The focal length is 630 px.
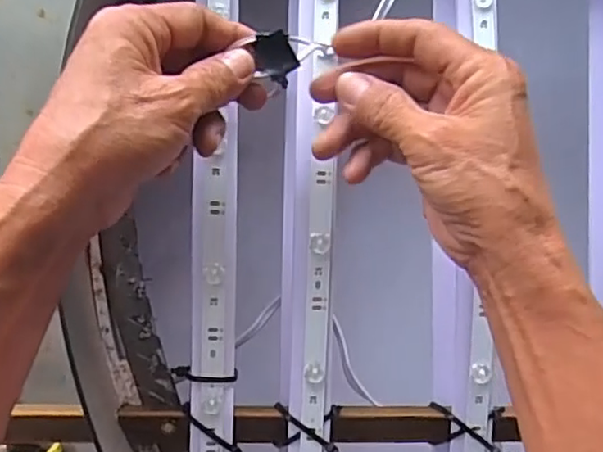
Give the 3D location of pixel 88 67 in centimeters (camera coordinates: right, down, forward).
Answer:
(-9.1, -6.8, 26.6)

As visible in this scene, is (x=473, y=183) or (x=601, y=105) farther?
(x=601, y=105)

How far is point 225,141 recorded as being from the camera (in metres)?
0.38

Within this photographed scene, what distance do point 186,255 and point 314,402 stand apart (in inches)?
4.63

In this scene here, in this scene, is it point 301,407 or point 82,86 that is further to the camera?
point 301,407

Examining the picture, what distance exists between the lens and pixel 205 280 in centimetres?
37.2

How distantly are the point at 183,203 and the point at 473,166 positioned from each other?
0.589ft

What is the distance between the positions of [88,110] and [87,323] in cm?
15.4

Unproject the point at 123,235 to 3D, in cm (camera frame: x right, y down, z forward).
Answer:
(-11.3, 0.6, 39.7)

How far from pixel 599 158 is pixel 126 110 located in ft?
1.06

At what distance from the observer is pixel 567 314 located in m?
0.28

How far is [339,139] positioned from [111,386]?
203 mm

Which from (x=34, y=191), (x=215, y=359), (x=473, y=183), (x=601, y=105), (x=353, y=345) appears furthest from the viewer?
(x=353, y=345)

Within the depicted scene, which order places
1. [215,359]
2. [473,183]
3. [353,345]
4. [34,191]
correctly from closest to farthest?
[34,191] < [473,183] < [215,359] < [353,345]

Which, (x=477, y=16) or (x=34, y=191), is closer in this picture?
(x=34, y=191)

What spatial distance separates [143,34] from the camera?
279 mm

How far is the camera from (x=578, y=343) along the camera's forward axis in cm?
28.4

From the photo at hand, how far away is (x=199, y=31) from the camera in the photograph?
0.31 meters

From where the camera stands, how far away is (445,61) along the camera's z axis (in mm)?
312

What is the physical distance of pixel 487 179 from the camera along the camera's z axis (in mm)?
286

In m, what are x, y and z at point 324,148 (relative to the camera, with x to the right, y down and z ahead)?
(0.012, -0.041, 0.338)

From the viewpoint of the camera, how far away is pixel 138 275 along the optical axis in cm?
39.7

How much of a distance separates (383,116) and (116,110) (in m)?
0.13
